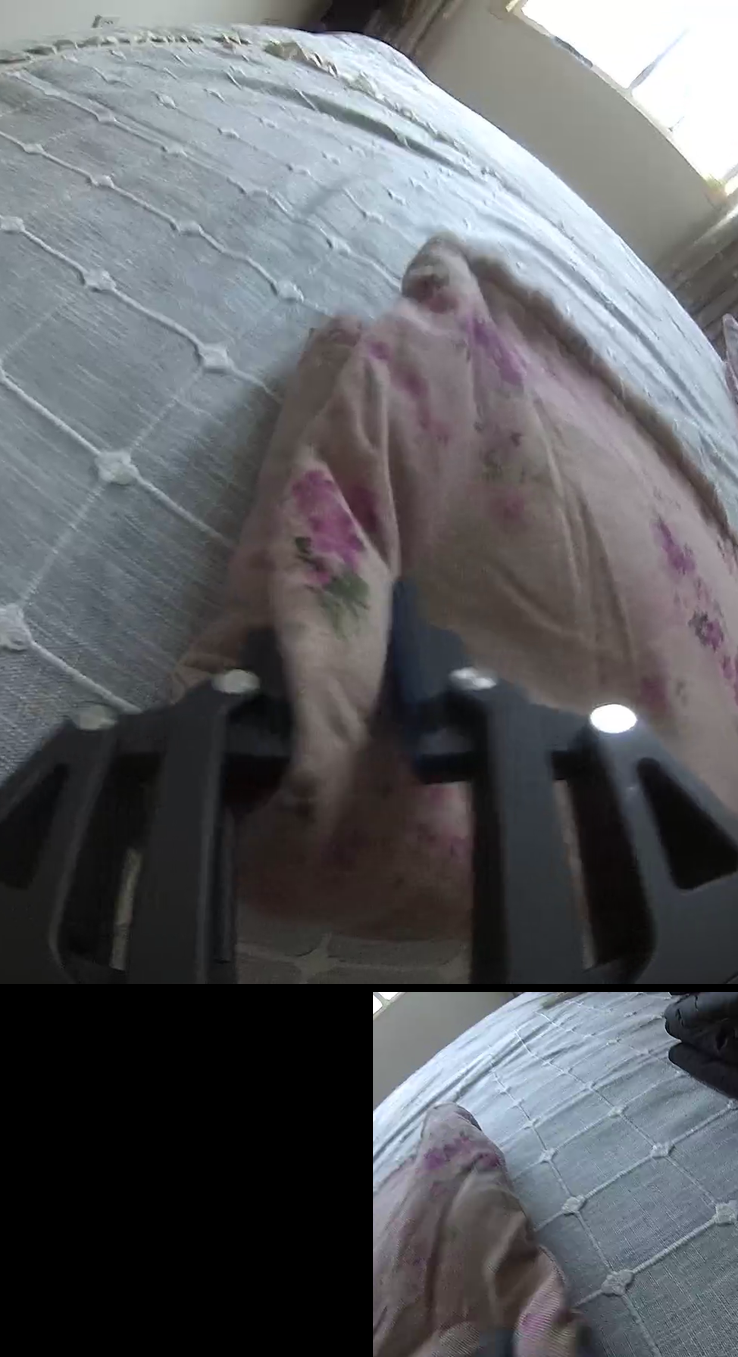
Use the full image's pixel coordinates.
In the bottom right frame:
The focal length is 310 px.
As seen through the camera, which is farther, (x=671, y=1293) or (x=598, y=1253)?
(x=598, y=1253)

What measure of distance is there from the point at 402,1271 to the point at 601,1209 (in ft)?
0.43

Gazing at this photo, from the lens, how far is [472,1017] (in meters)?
2.07

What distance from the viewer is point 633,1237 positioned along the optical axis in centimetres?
17.6

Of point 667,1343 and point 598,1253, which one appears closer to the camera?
point 667,1343

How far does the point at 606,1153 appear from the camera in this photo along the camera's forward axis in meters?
0.24

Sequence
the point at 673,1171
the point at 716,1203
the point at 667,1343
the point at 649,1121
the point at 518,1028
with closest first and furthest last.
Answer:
1. the point at 667,1343
2. the point at 716,1203
3. the point at 673,1171
4. the point at 649,1121
5. the point at 518,1028

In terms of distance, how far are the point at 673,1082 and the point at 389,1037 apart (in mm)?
2354

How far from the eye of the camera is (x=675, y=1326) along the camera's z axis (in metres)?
0.13

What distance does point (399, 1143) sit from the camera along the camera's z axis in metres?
0.61

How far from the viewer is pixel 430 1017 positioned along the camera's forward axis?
197.1 centimetres

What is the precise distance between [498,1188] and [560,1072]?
26.3 cm

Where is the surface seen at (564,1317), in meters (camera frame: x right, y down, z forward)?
(0.003, 0.052, 0.103)

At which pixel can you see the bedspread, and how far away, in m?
(719, 1256), 0.140 m

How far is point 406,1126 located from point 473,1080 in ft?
0.69

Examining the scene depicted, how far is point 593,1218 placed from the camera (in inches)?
7.94

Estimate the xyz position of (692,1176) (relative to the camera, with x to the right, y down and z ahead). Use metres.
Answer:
(0.086, -0.003, 0.183)

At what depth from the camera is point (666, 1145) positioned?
0.21 m
